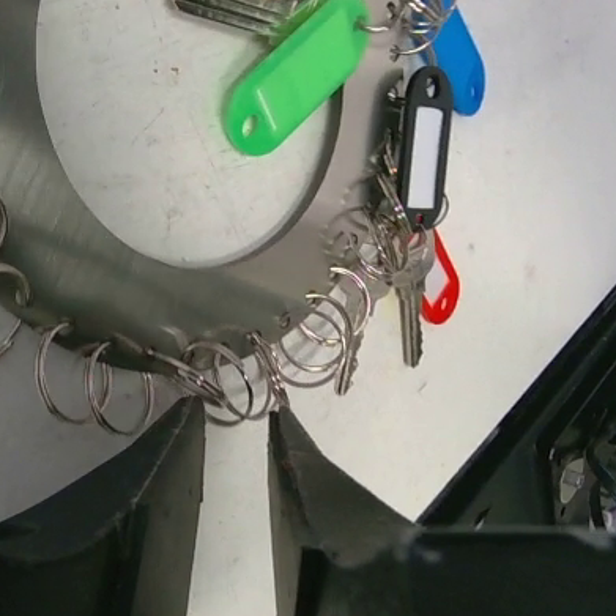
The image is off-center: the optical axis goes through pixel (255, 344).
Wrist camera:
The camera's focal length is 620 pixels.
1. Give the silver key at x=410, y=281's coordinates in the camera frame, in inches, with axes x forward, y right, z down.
[8.4, 2.1, -0.9]
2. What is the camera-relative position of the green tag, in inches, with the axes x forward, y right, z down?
[6.2, 0.6, -2.9]
